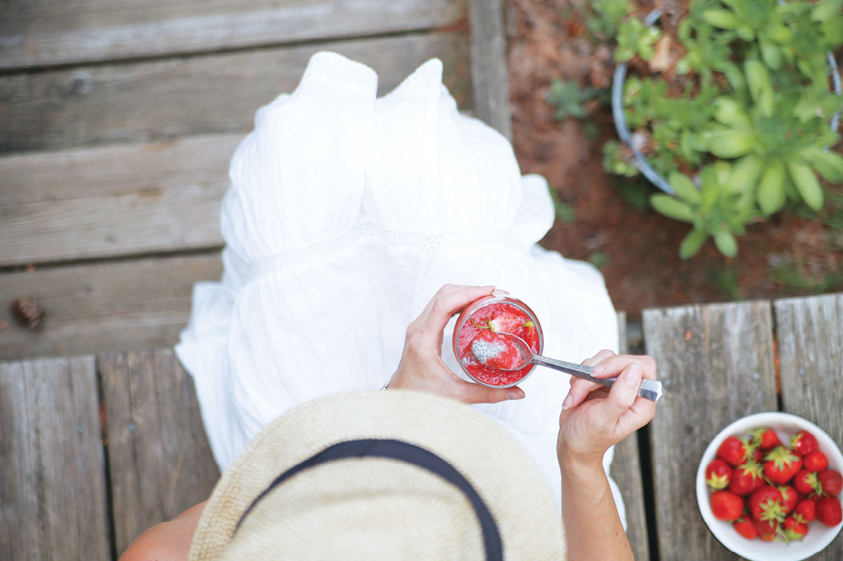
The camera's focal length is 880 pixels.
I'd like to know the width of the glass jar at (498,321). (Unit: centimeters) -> A grasp on the glass jar at (498,321) requires a jaw opening of about 8.2 centimeters.
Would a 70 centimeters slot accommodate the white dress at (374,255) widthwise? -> Yes
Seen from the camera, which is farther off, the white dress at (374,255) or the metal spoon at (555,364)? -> Of the pair the white dress at (374,255) and the metal spoon at (555,364), the one farther out is the white dress.
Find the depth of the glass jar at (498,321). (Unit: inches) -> The depth of the glass jar at (498,321) is 31.4 inches.
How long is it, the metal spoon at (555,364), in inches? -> At its longest, the metal spoon at (555,364) measures roughly 6.9 inches.
